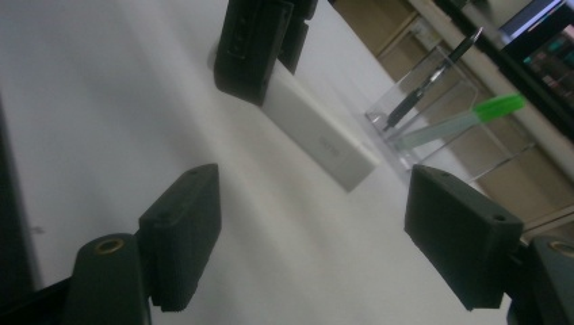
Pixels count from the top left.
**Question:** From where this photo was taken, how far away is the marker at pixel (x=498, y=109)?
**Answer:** Depth: 29cm.

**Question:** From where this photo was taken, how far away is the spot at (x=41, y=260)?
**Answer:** Depth: 10cm.

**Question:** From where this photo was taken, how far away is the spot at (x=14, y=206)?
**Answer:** Depth: 11cm.

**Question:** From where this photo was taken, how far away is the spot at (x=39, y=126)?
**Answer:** Depth: 13cm.

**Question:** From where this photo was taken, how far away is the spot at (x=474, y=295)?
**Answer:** Depth: 7cm.

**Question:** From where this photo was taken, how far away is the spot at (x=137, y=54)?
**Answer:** Depth: 19cm.

